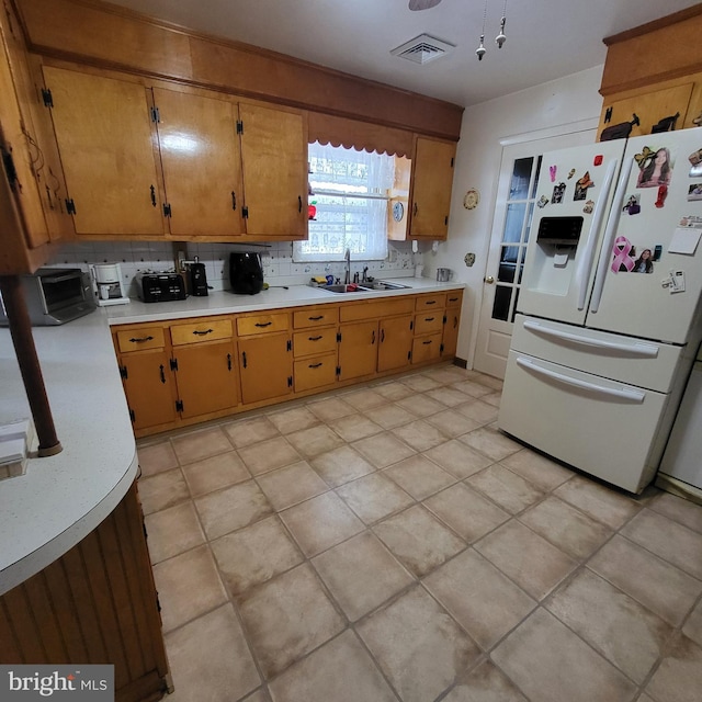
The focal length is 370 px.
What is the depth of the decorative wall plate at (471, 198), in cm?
361.5
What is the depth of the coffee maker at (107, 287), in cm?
240.4
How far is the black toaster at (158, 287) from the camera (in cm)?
256.8
